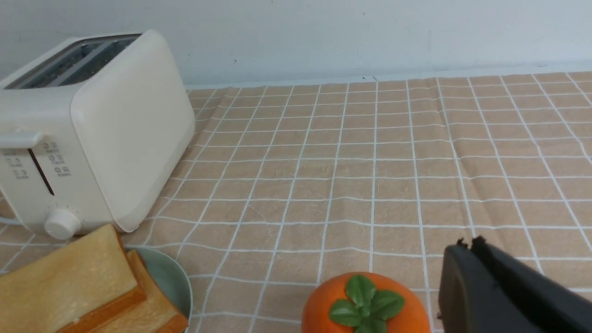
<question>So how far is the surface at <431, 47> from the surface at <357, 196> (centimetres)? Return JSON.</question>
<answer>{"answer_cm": 37.8}</answer>
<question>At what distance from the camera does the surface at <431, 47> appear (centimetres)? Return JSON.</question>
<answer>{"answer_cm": 71.7}</answer>
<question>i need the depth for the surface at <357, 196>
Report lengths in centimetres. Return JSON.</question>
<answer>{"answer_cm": 47.2}</answer>
